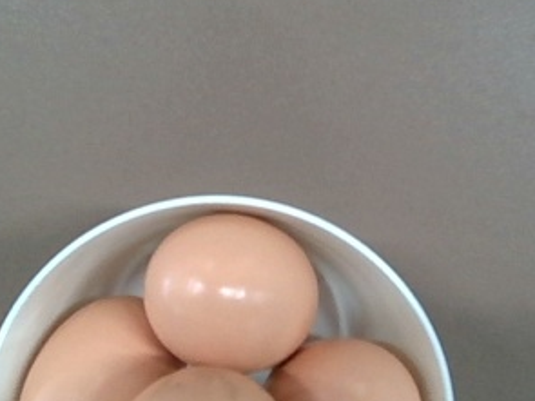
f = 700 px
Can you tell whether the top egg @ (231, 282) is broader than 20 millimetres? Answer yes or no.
Yes.
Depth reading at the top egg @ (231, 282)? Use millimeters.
Around 164 millimetres.
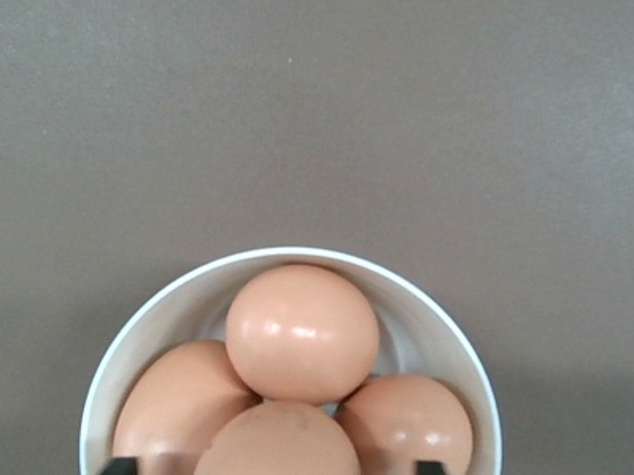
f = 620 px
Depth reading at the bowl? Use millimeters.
Around 186 millimetres.
